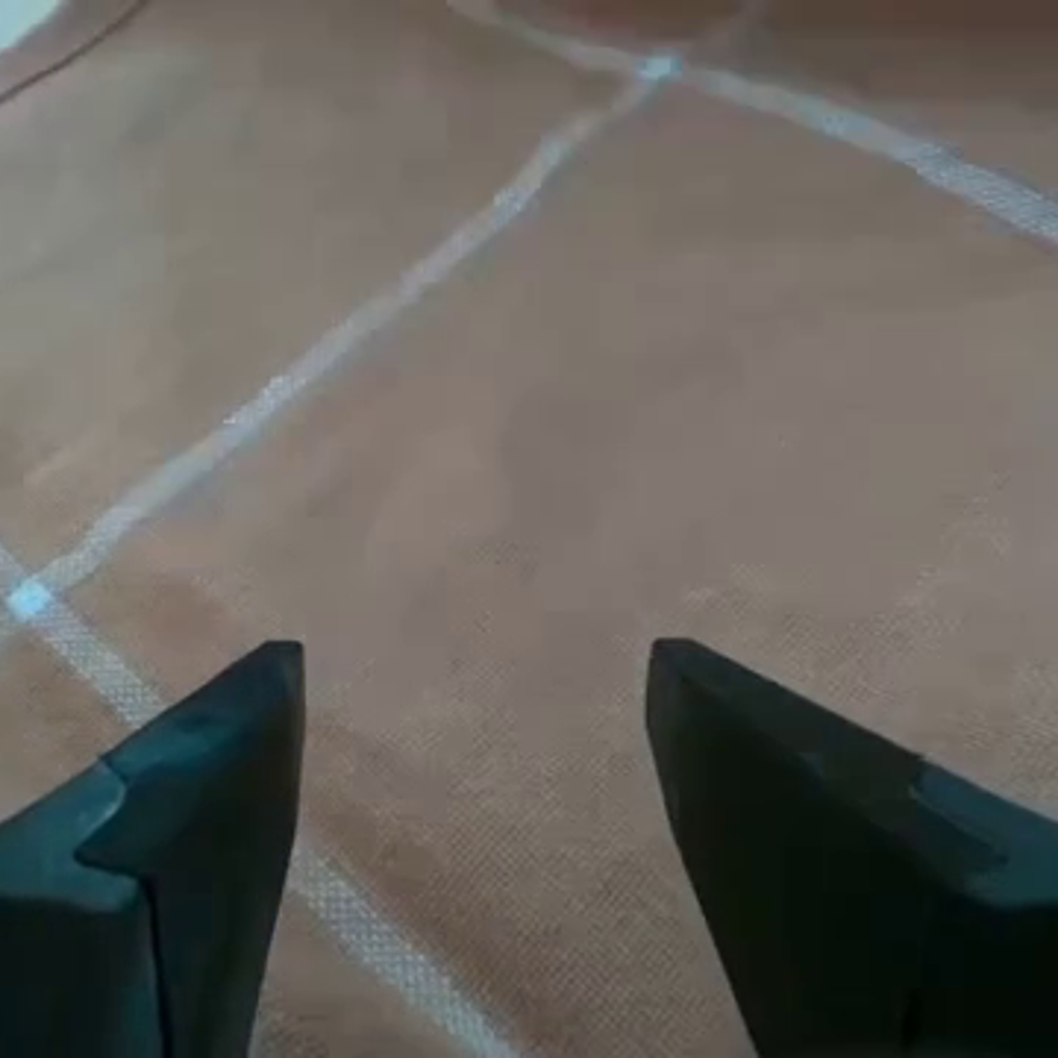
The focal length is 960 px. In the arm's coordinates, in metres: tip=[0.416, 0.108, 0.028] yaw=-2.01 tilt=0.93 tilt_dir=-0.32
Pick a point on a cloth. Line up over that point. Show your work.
Cloth: pixel (468, 342)
Where the gripper would land: (514, 787)
Gap right in the picture ≈ -0.004 m
Gap up in the picture ≈ 0.086 m
Picture right, in the arm's axes = (cos(yaw), sin(yaw)) = (cos(-2.01), sin(-2.01)) = (-0.425, -0.905)
Picture up, in the arm's axes = (-sin(yaw), cos(yaw)) = (0.905, -0.425)
Move = gap right · picture right + gap up · picture up = -0.004 · (-0.425, -0.905) + 0.086 · (0.905, -0.425) = (0.080, -0.033) m
Target = tip + move = (0.416, 0.108) + (0.080, -0.033) = (0.496, 0.075) m
Distance to move = √(0.080² + (-0.033)²) = 0.087 m
Lined up before the move (within 0.02 m)? 0.087 ≥ 0.02, so no
